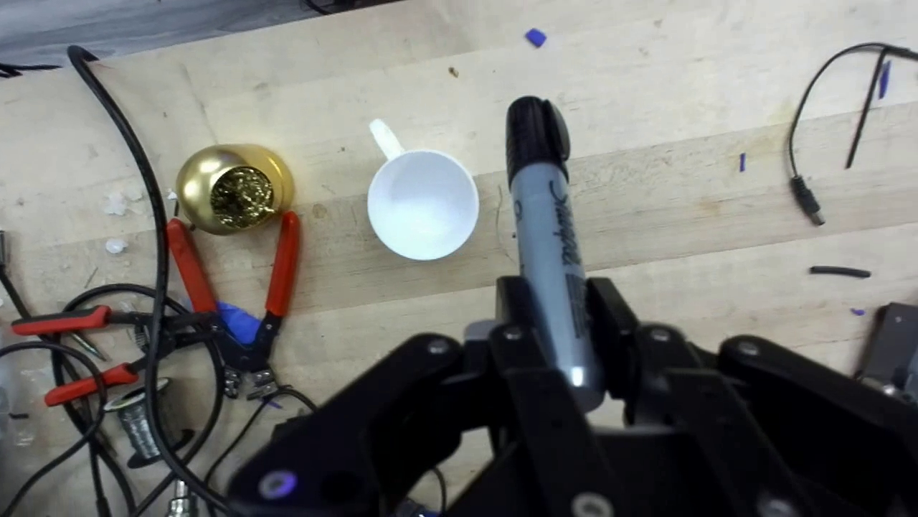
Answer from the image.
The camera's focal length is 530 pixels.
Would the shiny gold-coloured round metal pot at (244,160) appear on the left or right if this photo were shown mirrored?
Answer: right
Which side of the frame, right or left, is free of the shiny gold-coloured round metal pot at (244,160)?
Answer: right
